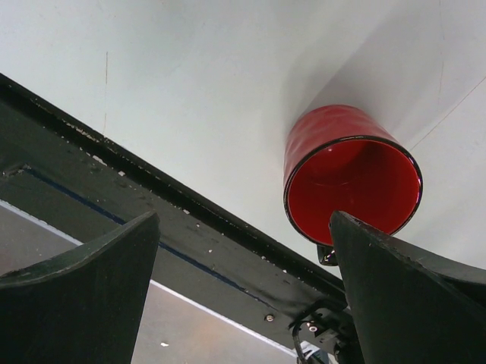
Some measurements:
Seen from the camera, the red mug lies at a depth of 26.6 cm.
